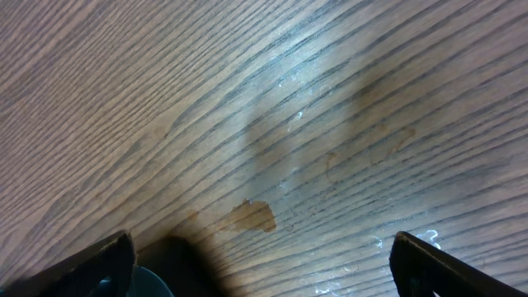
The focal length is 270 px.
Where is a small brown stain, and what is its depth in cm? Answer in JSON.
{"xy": [252, 216], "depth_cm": 18.8}
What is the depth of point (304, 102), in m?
0.160
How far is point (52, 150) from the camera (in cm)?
22.0
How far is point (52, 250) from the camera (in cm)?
25.1
